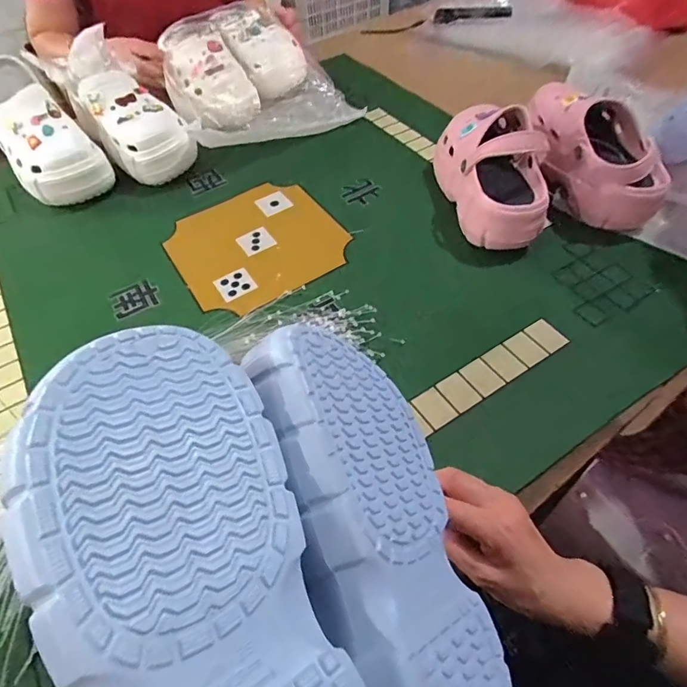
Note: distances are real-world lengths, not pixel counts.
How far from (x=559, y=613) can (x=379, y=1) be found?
2862mm

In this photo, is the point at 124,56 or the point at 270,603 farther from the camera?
the point at 124,56

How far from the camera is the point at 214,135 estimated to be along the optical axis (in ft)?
2.252

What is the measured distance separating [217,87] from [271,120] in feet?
0.409

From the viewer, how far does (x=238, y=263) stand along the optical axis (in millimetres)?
597

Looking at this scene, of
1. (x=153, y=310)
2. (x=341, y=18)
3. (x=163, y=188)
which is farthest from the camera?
(x=341, y=18)

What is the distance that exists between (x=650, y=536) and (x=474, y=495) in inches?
37.01

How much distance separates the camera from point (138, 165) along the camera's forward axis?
26.27 inches

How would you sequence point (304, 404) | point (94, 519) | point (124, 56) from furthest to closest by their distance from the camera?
point (124, 56)
point (304, 404)
point (94, 519)

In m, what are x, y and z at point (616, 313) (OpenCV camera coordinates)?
(0.323, -0.035, 0.543)

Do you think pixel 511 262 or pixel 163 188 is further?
pixel 163 188

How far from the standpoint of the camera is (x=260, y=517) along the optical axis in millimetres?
203

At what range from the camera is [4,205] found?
0.690 metres

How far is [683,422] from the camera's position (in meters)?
0.643

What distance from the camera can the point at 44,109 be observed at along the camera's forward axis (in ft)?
2.154

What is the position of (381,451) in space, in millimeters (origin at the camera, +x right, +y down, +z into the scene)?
(23, 63, 269)

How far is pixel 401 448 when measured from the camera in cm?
28.5

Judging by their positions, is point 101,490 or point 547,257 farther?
point 547,257

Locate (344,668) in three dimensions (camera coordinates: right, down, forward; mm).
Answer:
(0, 132, 185)

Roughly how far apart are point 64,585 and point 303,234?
20.40 inches

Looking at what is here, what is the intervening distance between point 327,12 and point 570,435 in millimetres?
2370

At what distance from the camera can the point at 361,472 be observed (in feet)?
0.806

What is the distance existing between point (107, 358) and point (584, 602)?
1.160ft
